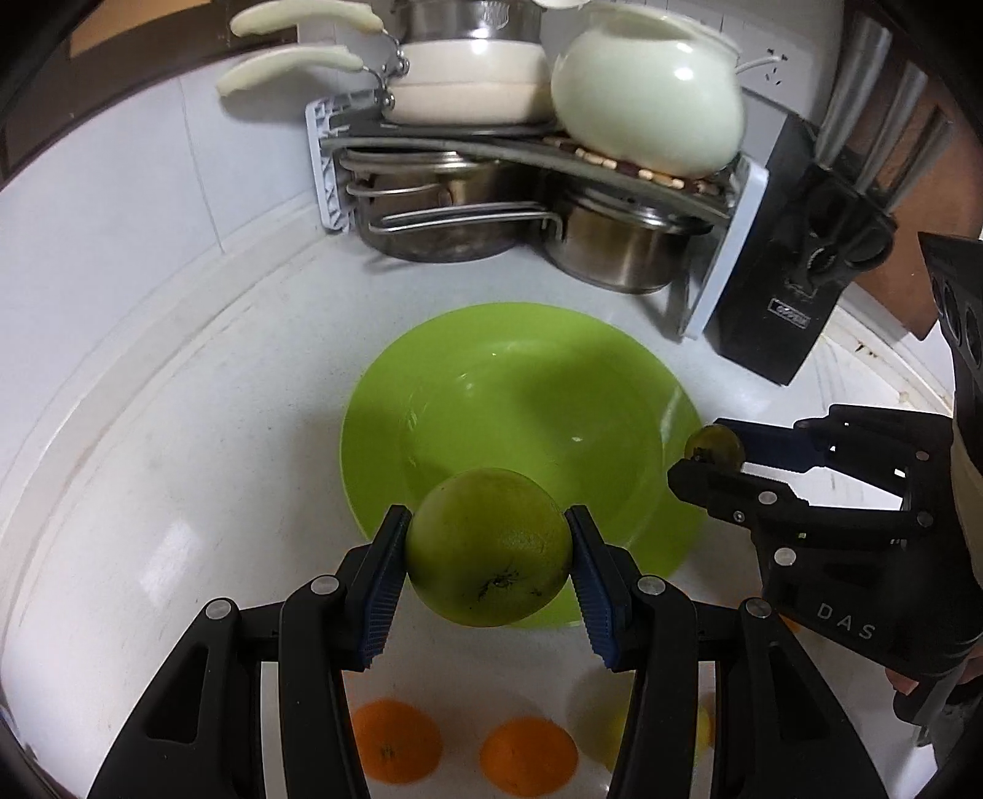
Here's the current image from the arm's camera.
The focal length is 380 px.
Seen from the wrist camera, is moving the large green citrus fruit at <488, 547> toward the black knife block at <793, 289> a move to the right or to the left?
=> right
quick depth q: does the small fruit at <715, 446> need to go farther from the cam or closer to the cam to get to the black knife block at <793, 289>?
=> farther
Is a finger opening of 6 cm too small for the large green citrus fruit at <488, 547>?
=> no
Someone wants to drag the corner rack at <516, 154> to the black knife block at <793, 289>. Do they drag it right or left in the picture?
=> right
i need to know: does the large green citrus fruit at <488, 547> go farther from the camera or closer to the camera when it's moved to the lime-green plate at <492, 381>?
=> farther
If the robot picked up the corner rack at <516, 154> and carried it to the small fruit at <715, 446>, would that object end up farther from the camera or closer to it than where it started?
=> closer
